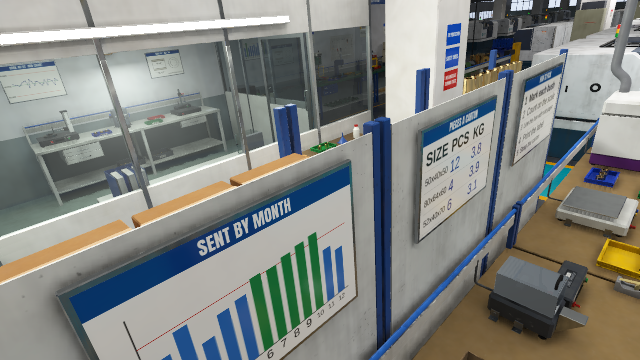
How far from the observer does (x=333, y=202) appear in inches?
33.38

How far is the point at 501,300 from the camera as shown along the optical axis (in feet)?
5.04

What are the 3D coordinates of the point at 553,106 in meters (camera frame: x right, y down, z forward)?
(1.405, -0.442, 2.067)

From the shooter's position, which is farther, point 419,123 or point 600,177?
point 600,177

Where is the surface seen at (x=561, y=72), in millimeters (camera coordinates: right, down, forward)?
(1413, -629, 2009)

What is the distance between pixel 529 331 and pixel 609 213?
111.7 centimetres

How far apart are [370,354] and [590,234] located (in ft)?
5.64

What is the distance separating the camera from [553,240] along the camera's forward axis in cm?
206.4

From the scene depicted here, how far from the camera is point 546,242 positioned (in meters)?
2.05

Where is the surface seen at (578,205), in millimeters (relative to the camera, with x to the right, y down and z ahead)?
(1650, 163, 2191)

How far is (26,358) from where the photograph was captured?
0.49 m

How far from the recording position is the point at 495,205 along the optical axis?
181.7 cm

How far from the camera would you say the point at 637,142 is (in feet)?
8.81

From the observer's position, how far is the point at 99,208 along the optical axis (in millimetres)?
2629

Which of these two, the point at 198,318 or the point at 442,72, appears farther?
the point at 442,72

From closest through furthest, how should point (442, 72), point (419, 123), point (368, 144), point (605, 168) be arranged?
1. point (368, 144)
2. point (419, 123)
3. point (605, 168)
4. point (442, 72)

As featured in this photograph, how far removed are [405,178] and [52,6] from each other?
2.48 m

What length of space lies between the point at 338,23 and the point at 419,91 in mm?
2439

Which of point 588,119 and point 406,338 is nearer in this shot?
point 406,338

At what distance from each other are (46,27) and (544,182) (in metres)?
3.35

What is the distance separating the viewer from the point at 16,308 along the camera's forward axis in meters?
0.47

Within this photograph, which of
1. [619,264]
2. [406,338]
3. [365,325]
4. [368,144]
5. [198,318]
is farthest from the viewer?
[619,264]

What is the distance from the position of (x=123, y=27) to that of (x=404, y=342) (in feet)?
8.58
